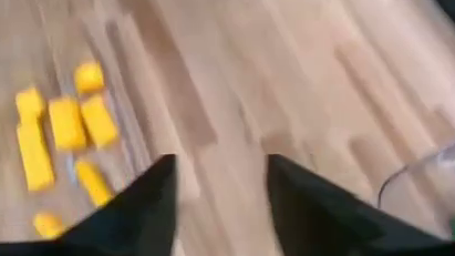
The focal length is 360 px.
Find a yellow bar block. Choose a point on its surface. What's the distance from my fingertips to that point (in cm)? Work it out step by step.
Where the fingertips would meet: at (228, 169), depth: about 10.9 cm
Yellow bar block: at (32, 143), depth: about 46.8 cm
Ahead = object depth - fingertip depth = 46.8 - 10.9 = 35.9 cm
Right of the fingertips: about -22.1 cm
Down from the fingertips: about 2.8 cm
Distance = sqrt(ahead^2 + right^2 + down^2) = sqrt(35.9^2 + (-22.1)^2 + 2.8^2) = 42.2 cm
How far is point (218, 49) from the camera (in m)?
0.48
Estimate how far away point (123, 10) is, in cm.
53.1
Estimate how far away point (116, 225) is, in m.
0.06
